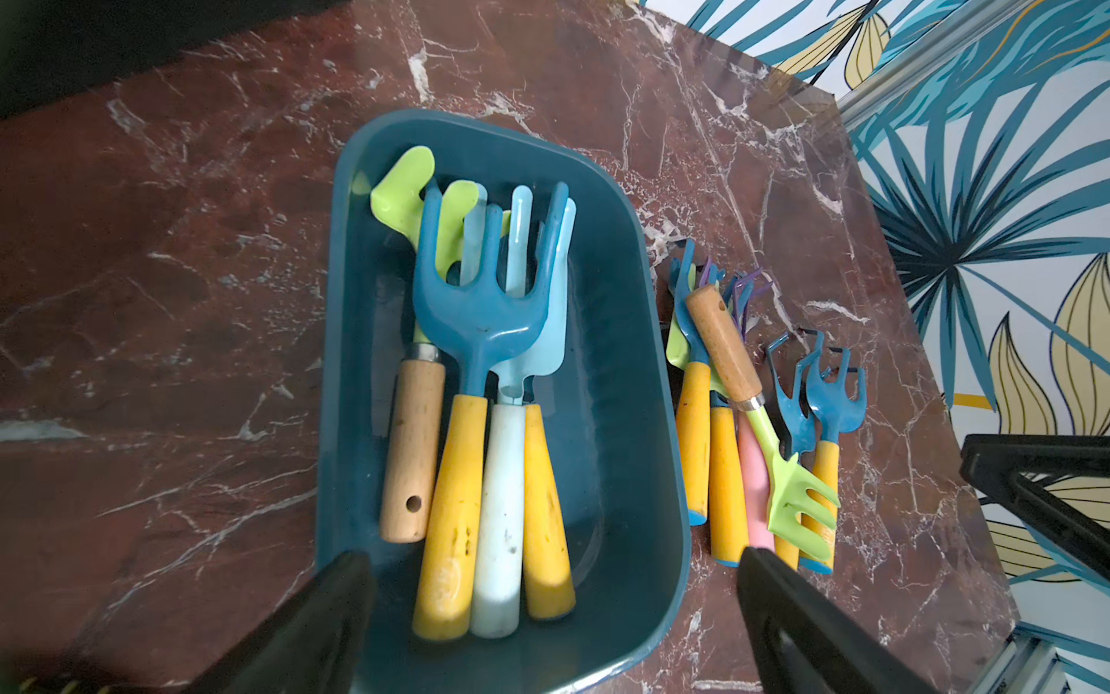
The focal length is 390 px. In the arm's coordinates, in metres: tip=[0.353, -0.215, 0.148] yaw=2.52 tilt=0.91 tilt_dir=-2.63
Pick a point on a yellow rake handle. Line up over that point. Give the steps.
Yellow rake handle: at (450, 516)
Spot straight below the gripper: (452, 530)
Gap right in the image ≈ -0.001 m
Gap up in the image ≈ 0.005 m
Image right, in the arm's axes = (cos(yaw), sin(yaw)) = (cos(2.52), sin(2.52)) = (-0.813, 0.582)
Image up, in the arm's axes = (-sin(yaw), cos(yaw)) = (-0.582, -0.813)
Move = gap right × image right + gap up × image up = -0.001 × (-0.813, 0.582) + 0.005 × (-0.582, -0.813) = (-0.002, -0.005) m
Target = tip + move = (0.353, -0.215) + (-0.002, -0.005) = (0.351, -0.220) m
Length of the move = √((-0.002)² + (-0.005)²) = 0.005 m
Lined up already (within 0.02 m)? 0.005 < 0.02, so yes
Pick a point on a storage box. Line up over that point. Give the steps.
Storage box: at (606, 450)
Spot straight below the gripper: (452, 530)
Gap right in the image ≈ 0.102 m
Gap up in the image ≈ 0.038 m
Image right, in the arm's axes = (cos(yaw), sin(yaw)) = (cos(2.52), sin(2.52)) = (-0.813, 0.582)
Image up, in the arm's axes = (-sin(yaw), cos(yaw)) = (-0.582, -0.813)
Move = gap right × image right + gap up × image up = 0.102 × (-0.813, 0.582) + 0.038 × (-0.582, -0.813) = (-0.105, 0.028) m
Target = tip + move = (0.353, -0.215) + (-0.105, 0.028) = (0.248, -0.187) m
Length of the move = √((-0.105)² + 0.028²) = 0.109 m
Lined up already (within 0.02 m)? 0.109 ≥ 0.02, so no
